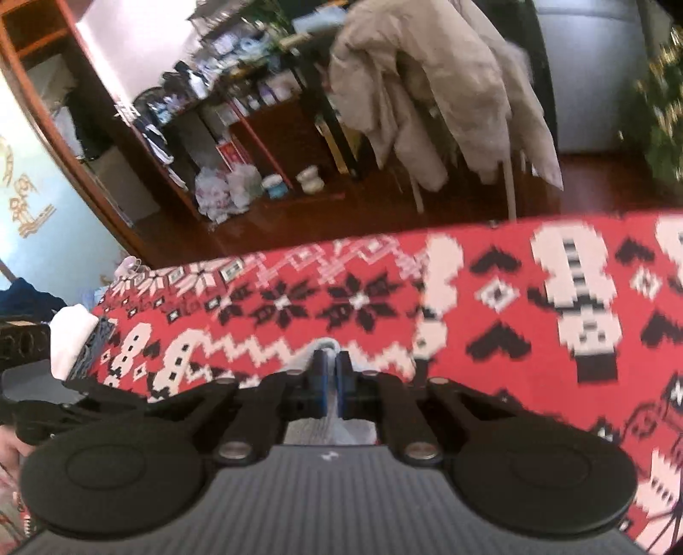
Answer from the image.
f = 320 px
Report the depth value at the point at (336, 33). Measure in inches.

Approximately 39.1 in

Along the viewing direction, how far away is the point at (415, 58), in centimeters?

Approximately 59.2 cm

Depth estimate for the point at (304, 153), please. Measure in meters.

Approximately 1.592 m

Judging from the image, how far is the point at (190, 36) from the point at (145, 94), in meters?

Approximately 0.577 m

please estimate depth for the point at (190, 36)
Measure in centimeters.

Approximately 150.3 cm

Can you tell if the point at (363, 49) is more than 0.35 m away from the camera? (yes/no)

Yes

